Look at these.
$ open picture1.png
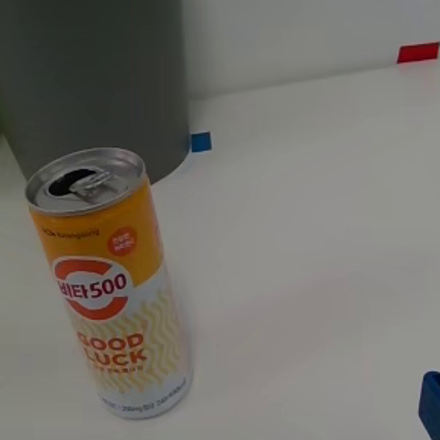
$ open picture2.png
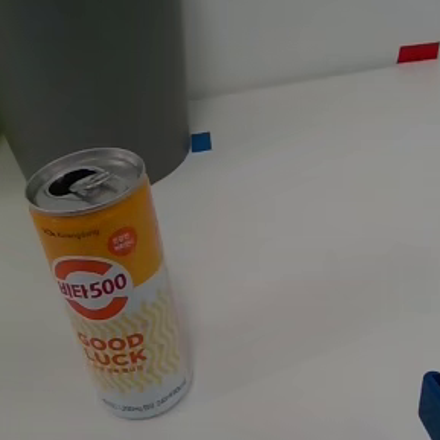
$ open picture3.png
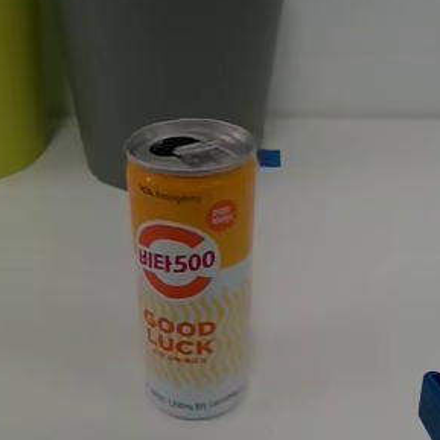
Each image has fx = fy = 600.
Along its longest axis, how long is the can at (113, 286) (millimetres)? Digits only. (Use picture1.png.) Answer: 138
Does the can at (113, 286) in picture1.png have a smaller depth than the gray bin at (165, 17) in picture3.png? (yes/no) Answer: yes
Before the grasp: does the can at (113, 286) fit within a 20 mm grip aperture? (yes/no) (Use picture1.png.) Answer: no
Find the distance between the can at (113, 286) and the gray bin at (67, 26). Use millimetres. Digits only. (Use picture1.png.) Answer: 231
